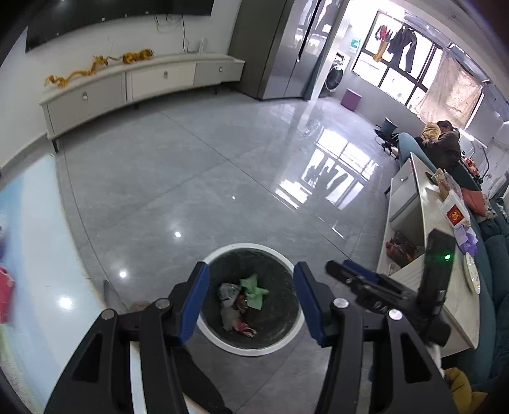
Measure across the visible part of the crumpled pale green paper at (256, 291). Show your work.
Actual size ≈ 6.0 cm
Edges: (245, 296), (265, 288)
Apparent size = √((265 − 245)² + (296 − 288)²) = 22 px
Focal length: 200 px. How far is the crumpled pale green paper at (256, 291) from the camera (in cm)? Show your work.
Distance = focal length × actual size ÷ apparent size = 200 × 6.0 ÷ 22 = 54.5 cm
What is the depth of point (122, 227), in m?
0.654
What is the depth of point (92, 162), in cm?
80.2
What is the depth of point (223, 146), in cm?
112.4
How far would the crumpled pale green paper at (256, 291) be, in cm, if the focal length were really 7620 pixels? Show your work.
Distance = focal length × actual size ÷ apparent size = 7620 × 6.0 ÷ 22 = 2078.2 cm
